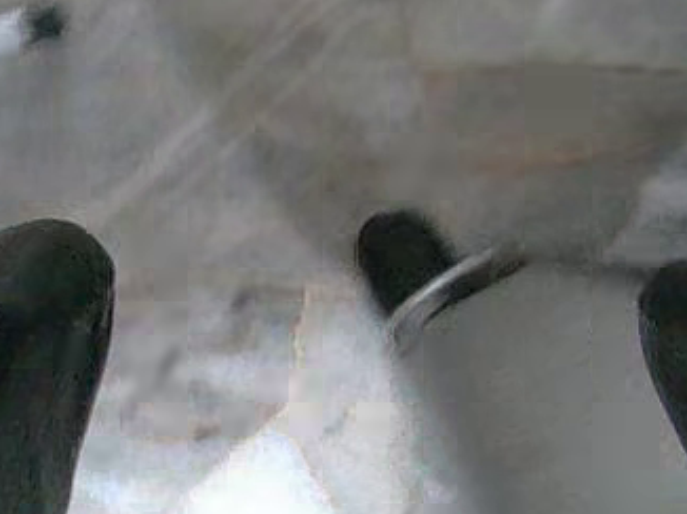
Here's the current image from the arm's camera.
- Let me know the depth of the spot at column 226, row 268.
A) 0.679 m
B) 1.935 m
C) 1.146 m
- A
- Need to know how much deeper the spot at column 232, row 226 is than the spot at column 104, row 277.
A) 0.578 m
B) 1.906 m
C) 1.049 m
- A
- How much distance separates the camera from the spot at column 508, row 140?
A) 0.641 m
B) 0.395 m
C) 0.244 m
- A
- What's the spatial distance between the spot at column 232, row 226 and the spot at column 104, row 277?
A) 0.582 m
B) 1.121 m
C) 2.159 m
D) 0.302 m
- A
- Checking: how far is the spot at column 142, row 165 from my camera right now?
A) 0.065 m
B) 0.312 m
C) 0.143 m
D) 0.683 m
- D
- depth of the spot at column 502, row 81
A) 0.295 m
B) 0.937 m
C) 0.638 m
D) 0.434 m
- C
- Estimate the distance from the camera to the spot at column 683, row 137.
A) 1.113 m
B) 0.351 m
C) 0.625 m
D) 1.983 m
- C
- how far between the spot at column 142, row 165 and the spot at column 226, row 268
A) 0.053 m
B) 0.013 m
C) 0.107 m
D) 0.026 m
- C
